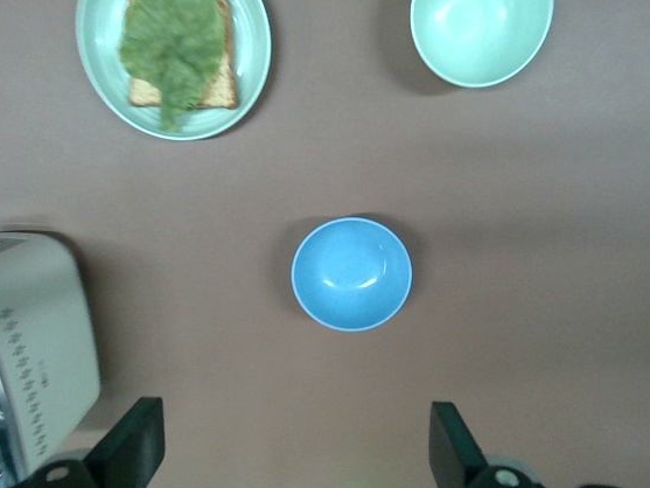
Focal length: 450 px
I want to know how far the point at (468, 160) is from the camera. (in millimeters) 526 millimeters, roughly.
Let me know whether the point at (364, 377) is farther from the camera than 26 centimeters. Yes.
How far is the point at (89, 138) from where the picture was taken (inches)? Depth: 20.6 inches.
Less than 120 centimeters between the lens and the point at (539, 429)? Yes.
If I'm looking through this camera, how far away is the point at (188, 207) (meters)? It's roughly 0.545 meters from the lens.
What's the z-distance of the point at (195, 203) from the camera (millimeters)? Estimated at 544 millimeters.
